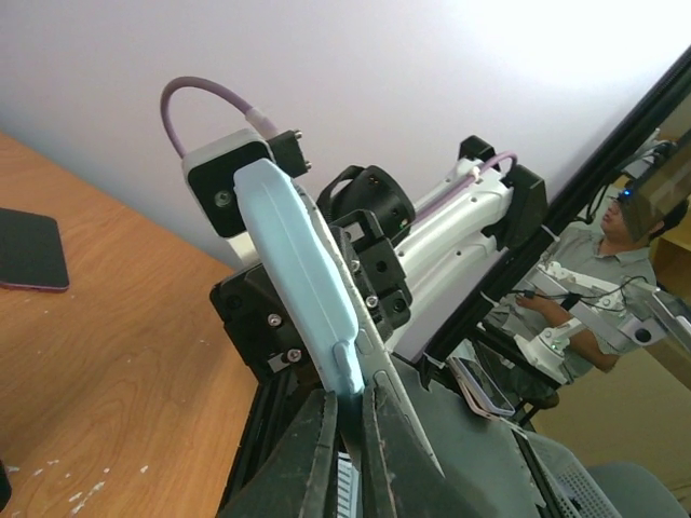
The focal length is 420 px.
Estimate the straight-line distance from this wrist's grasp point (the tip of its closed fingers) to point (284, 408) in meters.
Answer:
0.485

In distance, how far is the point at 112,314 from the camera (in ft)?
1.683

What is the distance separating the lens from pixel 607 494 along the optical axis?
121.9 cm

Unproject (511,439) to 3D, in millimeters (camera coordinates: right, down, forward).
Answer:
(354, 376, 878)

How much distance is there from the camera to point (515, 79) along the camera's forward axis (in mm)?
677

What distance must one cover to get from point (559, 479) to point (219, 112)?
52.38 inches

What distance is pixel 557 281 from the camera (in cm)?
77.6

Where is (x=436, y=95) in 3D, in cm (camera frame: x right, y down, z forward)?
(15.6, -27.1, 69.1)

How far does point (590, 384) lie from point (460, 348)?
9.306 feet

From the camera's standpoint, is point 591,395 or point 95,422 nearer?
point 95,422

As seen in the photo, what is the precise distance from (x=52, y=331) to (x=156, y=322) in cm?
12.2

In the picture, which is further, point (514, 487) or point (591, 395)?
point (591, 395)

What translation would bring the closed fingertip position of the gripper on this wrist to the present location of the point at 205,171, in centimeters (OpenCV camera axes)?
(-6.5, -7.6, 10.2)

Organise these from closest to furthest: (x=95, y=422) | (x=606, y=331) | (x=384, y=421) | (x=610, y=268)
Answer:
1. (x=384, y=421)
2. (x=95, y=422)
3. (x=606, y=331)
4. (x=610, y=268)

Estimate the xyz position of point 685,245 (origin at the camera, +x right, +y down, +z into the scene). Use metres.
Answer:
(2.704, -0.117, 3.292)

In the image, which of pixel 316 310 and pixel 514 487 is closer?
pixel 316 310

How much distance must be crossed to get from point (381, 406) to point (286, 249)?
3.7 cm

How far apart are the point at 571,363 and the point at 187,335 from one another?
4.391 feet

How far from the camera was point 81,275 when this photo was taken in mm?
534

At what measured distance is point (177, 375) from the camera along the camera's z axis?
497mm

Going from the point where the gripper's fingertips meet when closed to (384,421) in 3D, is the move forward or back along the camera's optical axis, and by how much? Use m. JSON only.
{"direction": "back", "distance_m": 0.021}

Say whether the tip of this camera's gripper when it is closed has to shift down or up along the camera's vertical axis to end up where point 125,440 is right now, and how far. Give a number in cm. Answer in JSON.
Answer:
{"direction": "down", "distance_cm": 13.6}

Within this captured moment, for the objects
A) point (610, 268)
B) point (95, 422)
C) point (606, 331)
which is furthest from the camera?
point (610, 268)

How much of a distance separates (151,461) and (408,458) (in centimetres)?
41.5

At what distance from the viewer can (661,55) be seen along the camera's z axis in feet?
2.151

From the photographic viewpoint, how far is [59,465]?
347mm

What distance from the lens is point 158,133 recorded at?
730 millimetres
